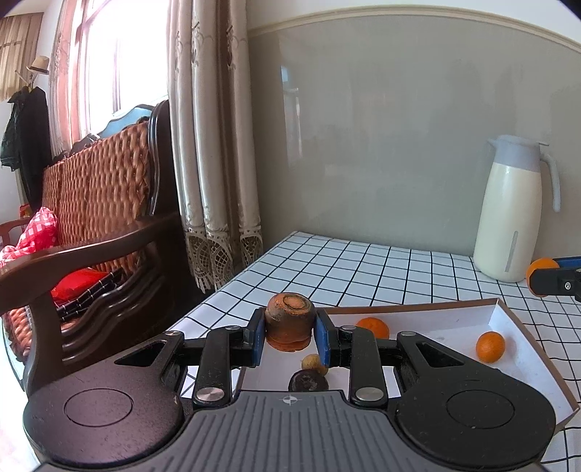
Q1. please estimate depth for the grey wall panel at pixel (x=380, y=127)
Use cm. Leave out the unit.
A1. 52.3

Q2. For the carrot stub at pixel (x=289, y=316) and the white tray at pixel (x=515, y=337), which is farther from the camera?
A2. white tray

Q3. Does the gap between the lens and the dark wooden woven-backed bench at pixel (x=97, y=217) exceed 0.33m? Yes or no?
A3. yes

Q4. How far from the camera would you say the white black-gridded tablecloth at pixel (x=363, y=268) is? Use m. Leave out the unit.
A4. 0.502

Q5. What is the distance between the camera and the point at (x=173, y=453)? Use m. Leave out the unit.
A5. 0.039

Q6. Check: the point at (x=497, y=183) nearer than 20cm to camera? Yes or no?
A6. no

